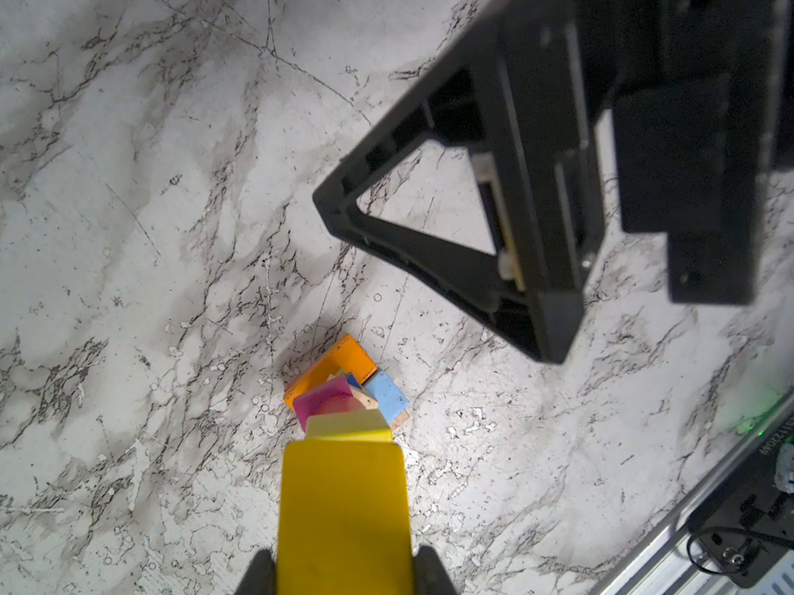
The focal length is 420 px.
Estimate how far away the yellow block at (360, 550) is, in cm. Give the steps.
Real span ≈ 2.8 cm
Edge pixels: (278, 550), (411, 551)
Apparent span = sqrt((411 - 278)^2 + (551 - 550)^2) = 133 px
Distance = focal length * real span / apparent span = 420 * 2.8 / 133 = 8.8 cm
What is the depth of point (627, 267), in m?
0.309
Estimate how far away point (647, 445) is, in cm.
32.3
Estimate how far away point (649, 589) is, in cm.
33.4
